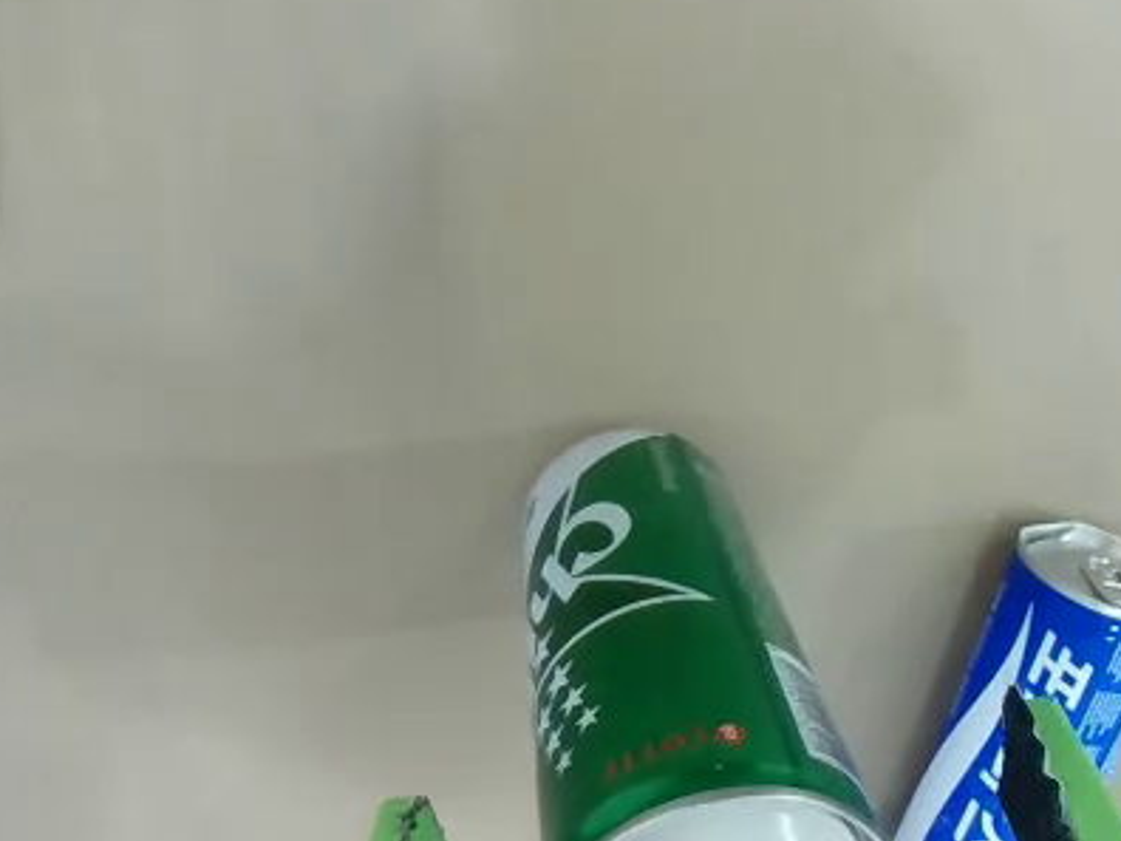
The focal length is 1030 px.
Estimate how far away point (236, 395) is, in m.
0.232
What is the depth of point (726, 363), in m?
0.246
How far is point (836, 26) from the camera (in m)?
0.213
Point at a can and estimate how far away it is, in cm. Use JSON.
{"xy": [663, 683], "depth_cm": 15.3}
